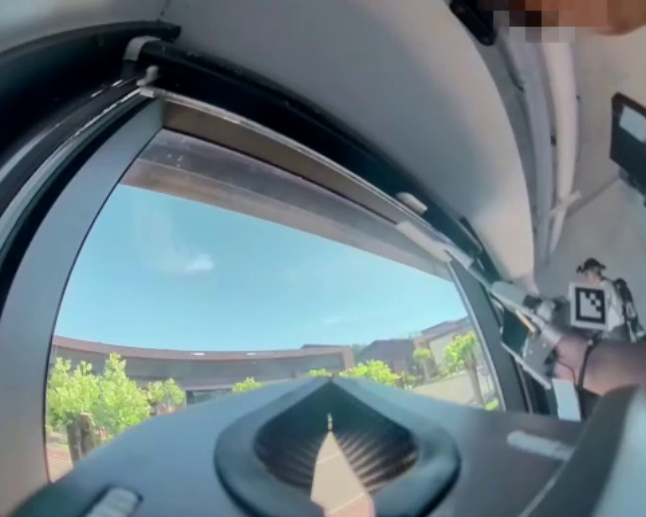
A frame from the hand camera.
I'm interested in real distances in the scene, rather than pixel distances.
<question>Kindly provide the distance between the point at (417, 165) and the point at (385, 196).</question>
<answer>21.4 centimetres</answer>
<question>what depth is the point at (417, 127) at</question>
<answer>35.0 centimetres</answer>
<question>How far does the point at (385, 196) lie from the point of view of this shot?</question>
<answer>29.4 centimetres</answer>
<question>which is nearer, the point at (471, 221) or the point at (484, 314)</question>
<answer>the point at (484, 314)</answer>
